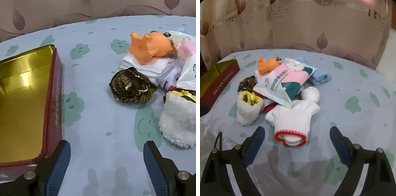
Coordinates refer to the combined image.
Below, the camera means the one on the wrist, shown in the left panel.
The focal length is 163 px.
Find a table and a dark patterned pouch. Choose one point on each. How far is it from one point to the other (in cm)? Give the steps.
Table: pixel (98, 126), depth ≈ 21.3 cm
Dark patterned pouch: pixel (131, 89), depth ≈ 22.4 cm
Gap across the image ≈ 6.7 cm
Depth gap = 22.4 − 21.3 = 1.1 cm
Total distance = √(gap across the image² + depth gap²) = √(6.7² + 1.1²) = 6.8 cm
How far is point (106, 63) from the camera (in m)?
0.307
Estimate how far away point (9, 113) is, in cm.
25.1
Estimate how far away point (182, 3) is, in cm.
41.2
